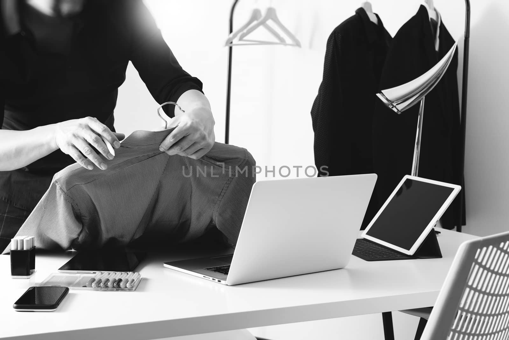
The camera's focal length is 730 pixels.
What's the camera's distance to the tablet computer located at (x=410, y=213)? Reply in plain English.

From the lens, the tablet computer located at (x=410, y=213) is about 6.3 ft away.

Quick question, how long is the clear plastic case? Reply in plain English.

The span of the clear plastic case along its longest direction is 0.7 ft.

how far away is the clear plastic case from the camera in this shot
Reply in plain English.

The range from the camera to the clear plastic case is 5.0 ft.

